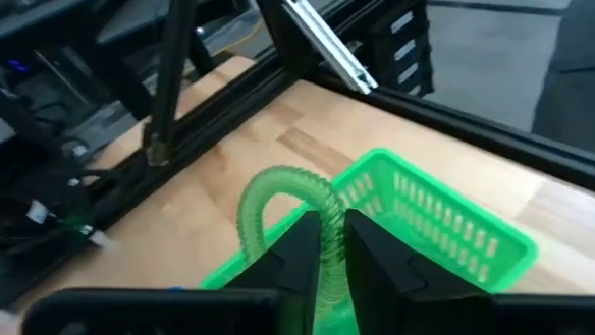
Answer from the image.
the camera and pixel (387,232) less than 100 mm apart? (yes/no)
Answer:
yes
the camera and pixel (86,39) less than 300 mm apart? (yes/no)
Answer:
no
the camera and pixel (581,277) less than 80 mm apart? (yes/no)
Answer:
no
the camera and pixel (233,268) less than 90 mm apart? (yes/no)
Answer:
no
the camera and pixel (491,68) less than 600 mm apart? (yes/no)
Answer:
no
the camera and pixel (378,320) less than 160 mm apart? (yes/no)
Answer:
yes
